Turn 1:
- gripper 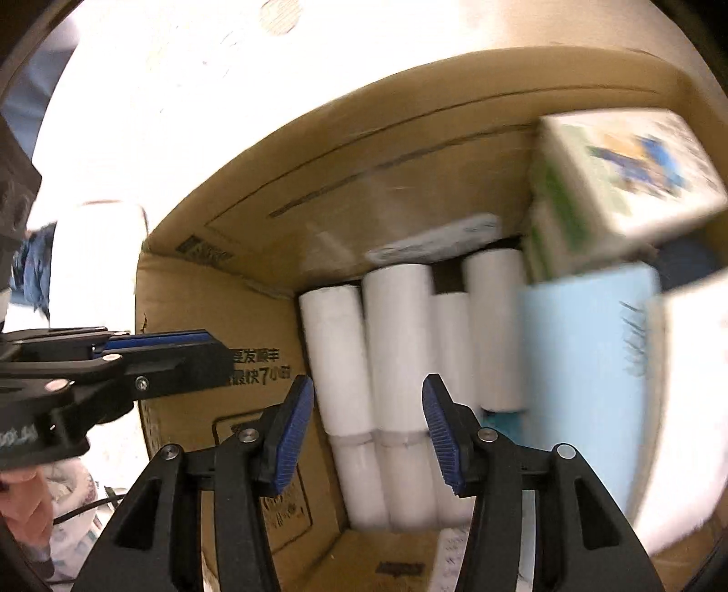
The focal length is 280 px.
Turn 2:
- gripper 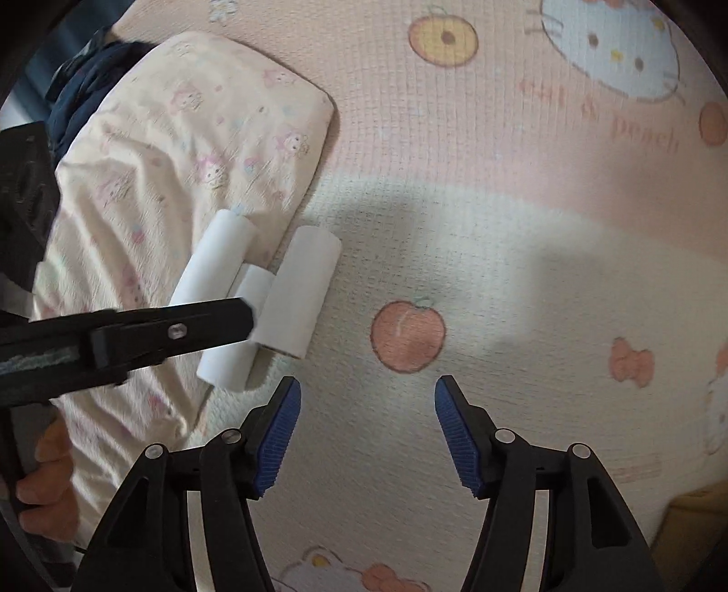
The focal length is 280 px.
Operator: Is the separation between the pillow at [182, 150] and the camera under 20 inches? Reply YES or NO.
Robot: YES
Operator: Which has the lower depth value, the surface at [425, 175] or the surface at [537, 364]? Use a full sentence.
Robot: Depth-wise, of the surface at [425, 175] and the surface at [537, 364], the nearer is the surface at [537, 364].
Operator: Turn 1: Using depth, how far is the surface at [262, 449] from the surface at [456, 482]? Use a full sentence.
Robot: The segment joining the surface at [262, 449] and the surface at [456, 482] has a length of 2.3 inches.
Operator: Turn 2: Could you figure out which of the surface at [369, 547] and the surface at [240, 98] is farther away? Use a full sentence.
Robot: From the camera's viewpoint, the farther of the surface at [369, 547] and the surface at [240, 98] is the surface at [240, 98].
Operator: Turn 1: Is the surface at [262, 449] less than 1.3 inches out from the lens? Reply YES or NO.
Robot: NO
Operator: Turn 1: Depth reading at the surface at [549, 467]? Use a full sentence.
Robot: Measured from the camera, the surface at [549, 467] is 2.3 inches away.
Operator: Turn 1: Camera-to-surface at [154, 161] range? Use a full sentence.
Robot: The depth of the surface at [154, 161] is 14.8 inches.
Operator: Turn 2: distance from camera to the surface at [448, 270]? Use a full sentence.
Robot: The camera sees the surface at [448, 270] at a depth of 9.7 inches.
